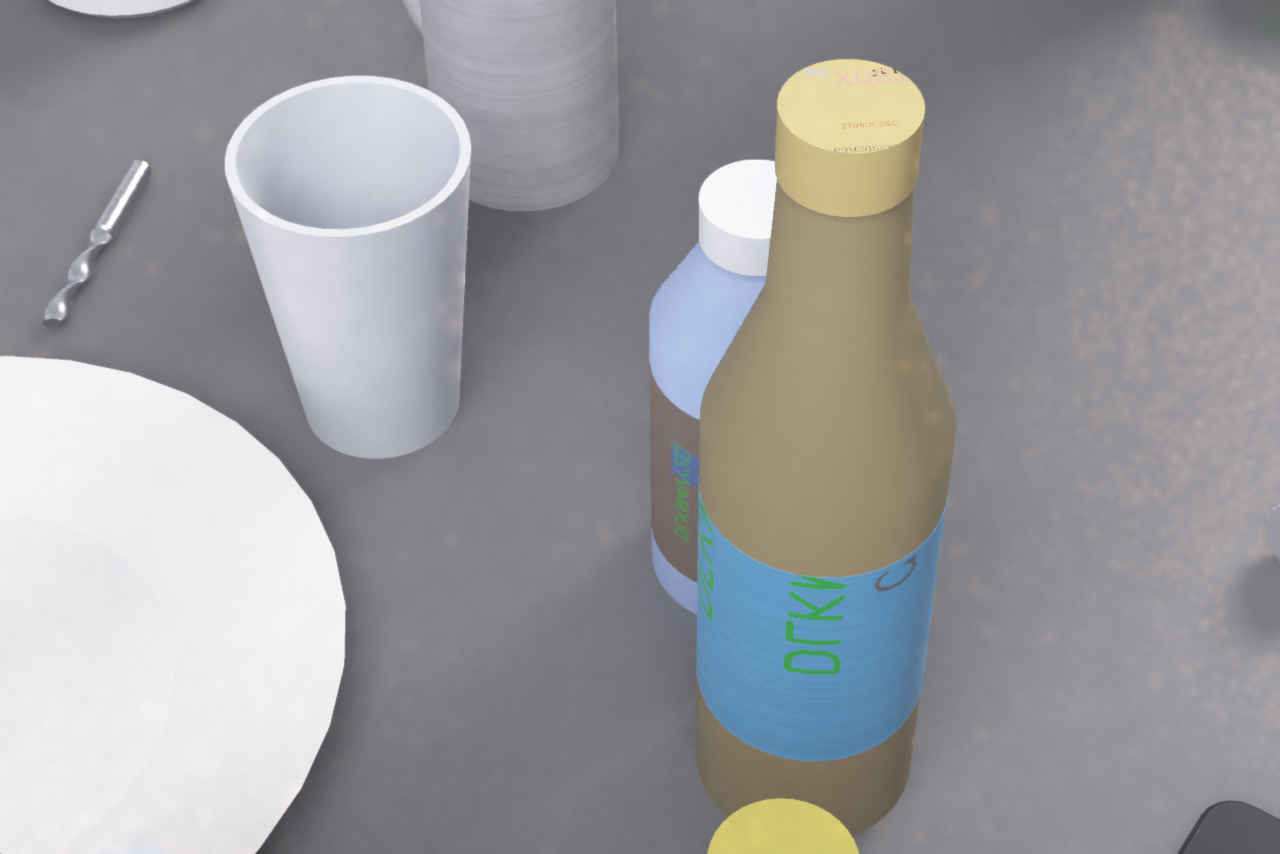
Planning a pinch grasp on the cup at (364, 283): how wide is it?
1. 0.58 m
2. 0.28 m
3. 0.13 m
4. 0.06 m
4

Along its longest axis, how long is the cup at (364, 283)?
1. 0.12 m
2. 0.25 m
1

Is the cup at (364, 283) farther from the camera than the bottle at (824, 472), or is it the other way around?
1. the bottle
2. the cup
2

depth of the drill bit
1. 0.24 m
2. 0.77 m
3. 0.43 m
2

